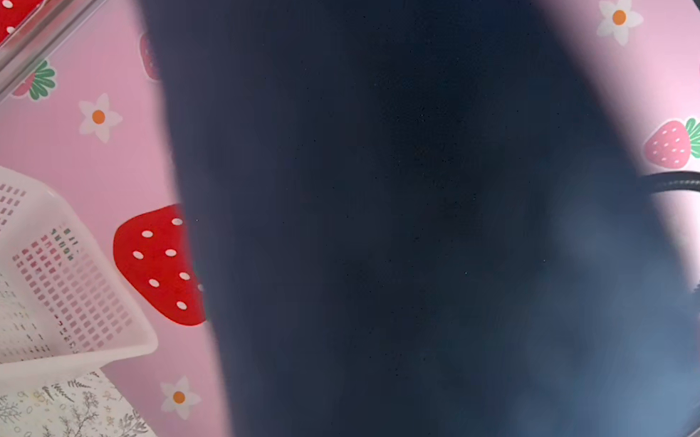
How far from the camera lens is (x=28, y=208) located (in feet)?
2.04

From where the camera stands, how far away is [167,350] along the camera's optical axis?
0.71 metres

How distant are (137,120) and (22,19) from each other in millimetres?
182

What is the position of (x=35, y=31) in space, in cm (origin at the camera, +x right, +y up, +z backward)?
(-42.8, 23.3, -68.1)

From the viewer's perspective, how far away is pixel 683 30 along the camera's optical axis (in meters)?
0.68

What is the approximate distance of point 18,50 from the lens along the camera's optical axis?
2.237ft

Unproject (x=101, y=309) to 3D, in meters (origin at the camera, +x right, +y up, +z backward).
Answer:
(-0.321, -0.112, -0.608)

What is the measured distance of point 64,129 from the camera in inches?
27.78

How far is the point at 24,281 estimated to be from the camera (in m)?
0.62

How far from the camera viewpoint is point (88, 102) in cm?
70.5

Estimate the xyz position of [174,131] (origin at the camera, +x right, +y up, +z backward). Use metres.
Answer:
(-0.027, 0.012, -0.076)

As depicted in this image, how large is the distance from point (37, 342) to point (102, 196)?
0.22 metres

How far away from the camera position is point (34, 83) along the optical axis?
0.71 metres

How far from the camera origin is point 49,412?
1.691 ft
